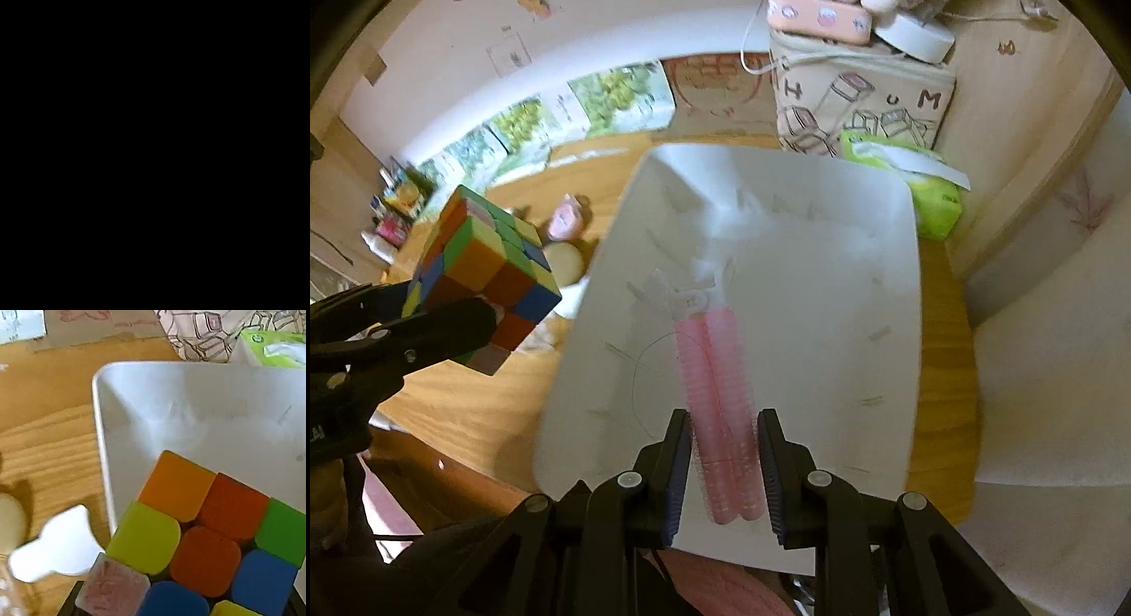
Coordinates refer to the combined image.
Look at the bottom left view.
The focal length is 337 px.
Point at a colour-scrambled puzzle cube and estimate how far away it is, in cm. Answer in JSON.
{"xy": [208, 566], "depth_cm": 9.1}
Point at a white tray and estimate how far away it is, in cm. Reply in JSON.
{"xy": [218, 413], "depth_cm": 37.4}
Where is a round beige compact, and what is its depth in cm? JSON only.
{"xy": [0, 524], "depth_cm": 25.1}
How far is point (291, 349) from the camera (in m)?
0.345
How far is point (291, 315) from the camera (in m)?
0.368
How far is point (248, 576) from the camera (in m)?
0.092
